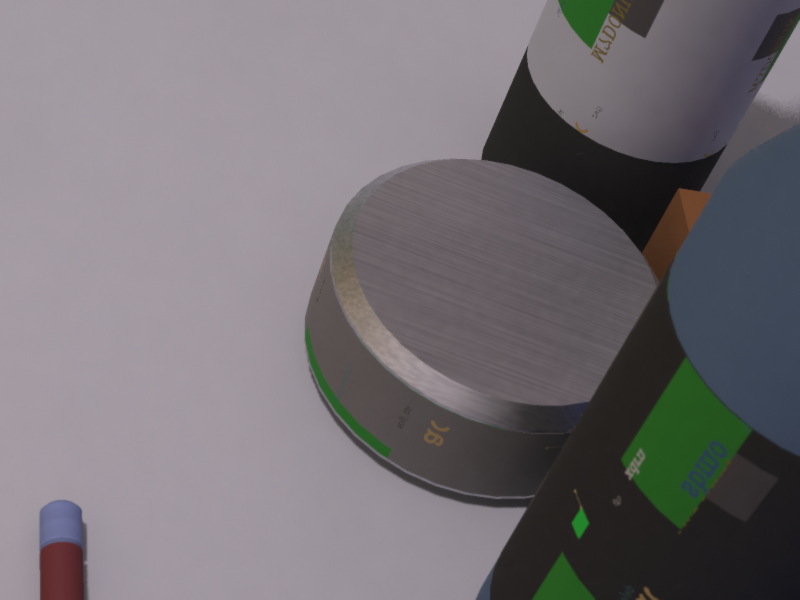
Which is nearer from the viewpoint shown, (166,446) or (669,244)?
(166,446)

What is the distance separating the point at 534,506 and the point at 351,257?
7.8cm

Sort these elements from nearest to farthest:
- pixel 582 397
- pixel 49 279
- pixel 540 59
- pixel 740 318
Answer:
pixel 740 318
pixel 582 397
pixel 49 279
pixel 540 59

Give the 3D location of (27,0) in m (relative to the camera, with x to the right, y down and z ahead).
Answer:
(-0.103, -0.083, 0.466)

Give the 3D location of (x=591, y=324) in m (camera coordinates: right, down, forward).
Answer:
(0.045, 0.006, 0.393)

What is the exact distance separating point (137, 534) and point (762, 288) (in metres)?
0.160

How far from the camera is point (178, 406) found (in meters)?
0.389

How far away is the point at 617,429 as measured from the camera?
0.303 m

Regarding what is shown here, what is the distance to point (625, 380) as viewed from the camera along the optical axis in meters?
0.302

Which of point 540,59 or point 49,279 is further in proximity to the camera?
point 540,59

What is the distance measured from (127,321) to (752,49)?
0.540ft

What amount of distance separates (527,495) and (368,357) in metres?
0.052

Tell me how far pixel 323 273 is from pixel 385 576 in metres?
0.073

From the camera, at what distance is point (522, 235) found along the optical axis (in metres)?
0.407

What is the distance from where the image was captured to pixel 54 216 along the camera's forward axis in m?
0.417

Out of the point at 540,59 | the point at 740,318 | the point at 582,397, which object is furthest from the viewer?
the point at 540,59

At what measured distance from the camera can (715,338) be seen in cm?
27.4

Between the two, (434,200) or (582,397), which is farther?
(434,200)

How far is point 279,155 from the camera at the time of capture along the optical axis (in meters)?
0.453

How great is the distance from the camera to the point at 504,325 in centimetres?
38.5

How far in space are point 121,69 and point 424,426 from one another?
0.483 ft

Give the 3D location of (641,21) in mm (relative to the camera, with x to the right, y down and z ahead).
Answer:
(58, -67, 403)

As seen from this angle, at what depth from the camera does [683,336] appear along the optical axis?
11.09 inches
